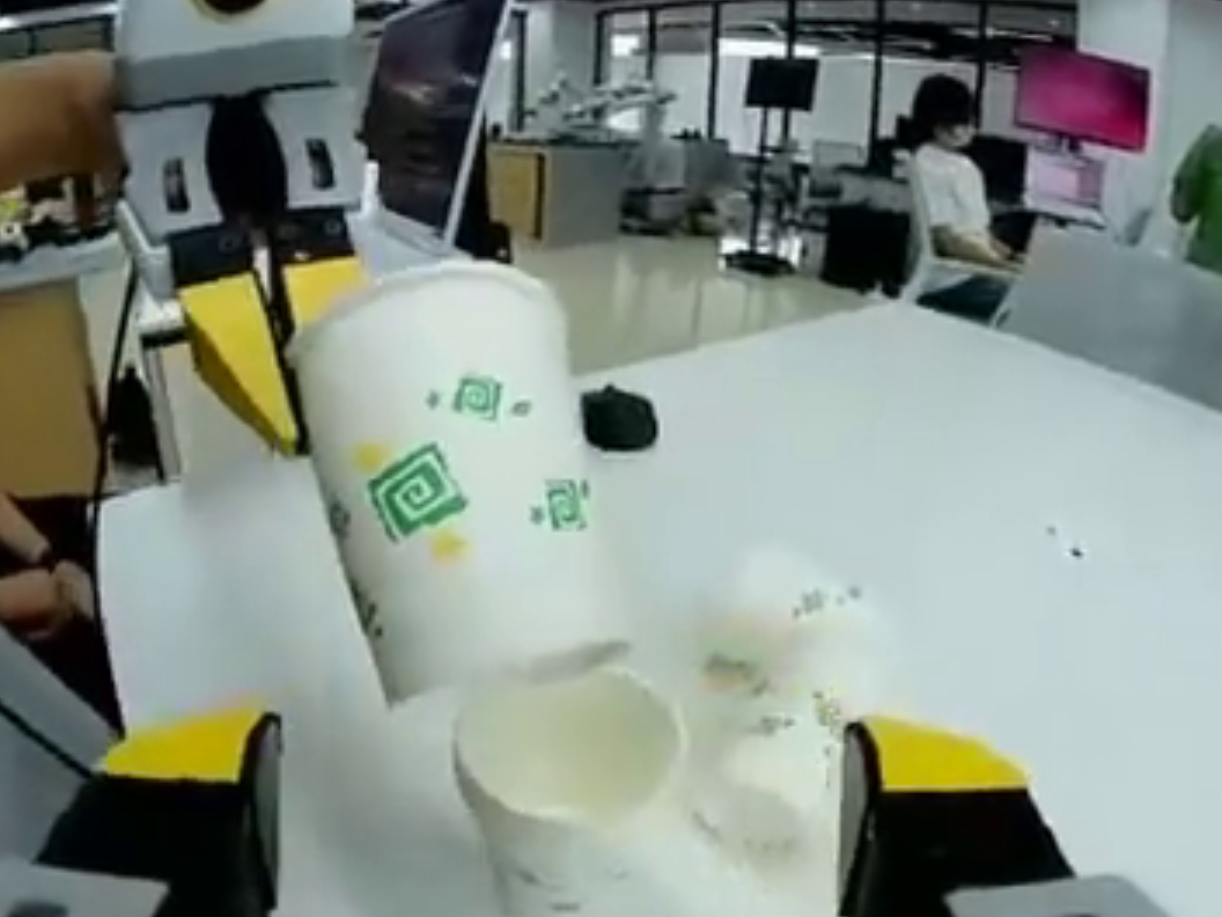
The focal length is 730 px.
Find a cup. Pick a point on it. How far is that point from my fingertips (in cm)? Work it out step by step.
Where the fingertips would meet: at (614, 670), depth ~ 12.8 cm
Cup: at (432, 373), depth ~ 14.1 cm
Forward = object depth - fingertip depth = 14.1 - 12.8 = 1.3 cm
Right of the fingertips ~ -3.5 cm
Down from the fingertips ~ -5.5 cm
Total distance = sqrt(forward**2 + right**2 + down**2) = sqrt(1.3**2 + (-3.5)**2 + (-5.5)**2) = 6.6 cm
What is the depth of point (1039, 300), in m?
0.960
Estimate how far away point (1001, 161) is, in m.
3.691
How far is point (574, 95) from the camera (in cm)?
515.7
